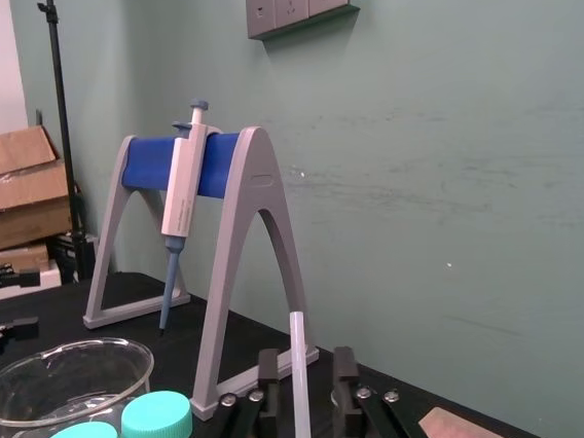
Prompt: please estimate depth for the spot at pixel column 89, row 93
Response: Looks like 62.7 in.

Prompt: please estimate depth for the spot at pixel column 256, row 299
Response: Looks like 40.3 in.

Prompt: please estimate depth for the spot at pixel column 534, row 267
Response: Looks like 22.7 in.

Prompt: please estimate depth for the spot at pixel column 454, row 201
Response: Looks like 25.2 in.

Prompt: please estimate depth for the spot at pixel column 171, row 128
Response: Looks like 47.3 in.

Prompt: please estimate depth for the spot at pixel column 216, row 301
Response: Looks like 15.2 in.

